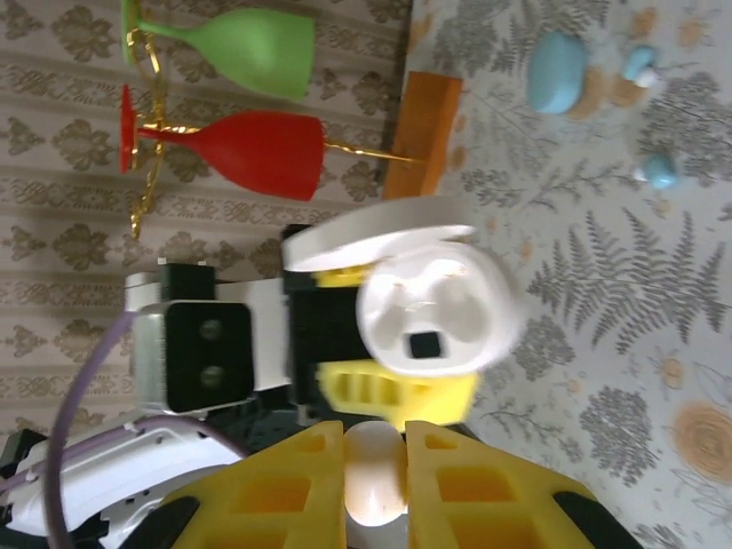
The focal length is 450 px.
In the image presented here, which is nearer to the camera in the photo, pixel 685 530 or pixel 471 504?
pixel 471 504

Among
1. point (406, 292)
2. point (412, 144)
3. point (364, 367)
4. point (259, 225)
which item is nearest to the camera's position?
point (406, 292)

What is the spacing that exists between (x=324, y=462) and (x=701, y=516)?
0.28 m

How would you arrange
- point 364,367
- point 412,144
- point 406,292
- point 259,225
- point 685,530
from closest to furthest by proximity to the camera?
1. point 406,292
2. point 364,367
3. point 685,530
4. point 412,144
5. point 259,225

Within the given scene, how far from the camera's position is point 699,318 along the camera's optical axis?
254 millimetres

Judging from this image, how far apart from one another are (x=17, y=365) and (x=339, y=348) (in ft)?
2.19

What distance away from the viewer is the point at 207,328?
0.563 feet

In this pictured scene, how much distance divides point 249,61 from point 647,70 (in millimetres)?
339

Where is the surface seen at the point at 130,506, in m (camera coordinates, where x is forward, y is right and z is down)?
(0.402, -0.217, 0.211)

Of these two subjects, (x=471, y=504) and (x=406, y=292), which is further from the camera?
(x=406, y=292)

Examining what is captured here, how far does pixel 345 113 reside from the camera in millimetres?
719

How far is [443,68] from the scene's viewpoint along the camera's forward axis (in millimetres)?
547

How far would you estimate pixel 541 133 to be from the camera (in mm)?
382

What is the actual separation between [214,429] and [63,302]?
0.48 meters

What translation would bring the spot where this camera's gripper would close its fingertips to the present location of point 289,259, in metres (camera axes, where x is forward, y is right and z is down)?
(0.040, -0.025, -0.040)

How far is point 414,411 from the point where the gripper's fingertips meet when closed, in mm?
60

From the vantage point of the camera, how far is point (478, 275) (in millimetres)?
125

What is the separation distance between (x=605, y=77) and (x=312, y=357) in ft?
0.96

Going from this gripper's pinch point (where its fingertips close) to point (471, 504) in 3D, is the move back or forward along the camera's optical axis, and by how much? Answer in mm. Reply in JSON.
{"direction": "back", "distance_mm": 33}

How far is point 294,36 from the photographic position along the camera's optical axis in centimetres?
43.2

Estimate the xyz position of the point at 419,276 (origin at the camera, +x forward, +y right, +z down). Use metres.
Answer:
(0.139, 0.015, 0.001)

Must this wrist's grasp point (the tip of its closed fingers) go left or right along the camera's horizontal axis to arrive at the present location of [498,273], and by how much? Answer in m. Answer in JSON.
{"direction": "right", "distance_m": 0.035}

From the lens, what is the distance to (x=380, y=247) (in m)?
0.13

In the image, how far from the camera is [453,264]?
0.429 ft

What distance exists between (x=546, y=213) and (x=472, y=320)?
281 millimetres

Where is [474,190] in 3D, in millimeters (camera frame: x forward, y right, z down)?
(473, 111, -89)

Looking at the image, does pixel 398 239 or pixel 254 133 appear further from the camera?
pixel 254 133
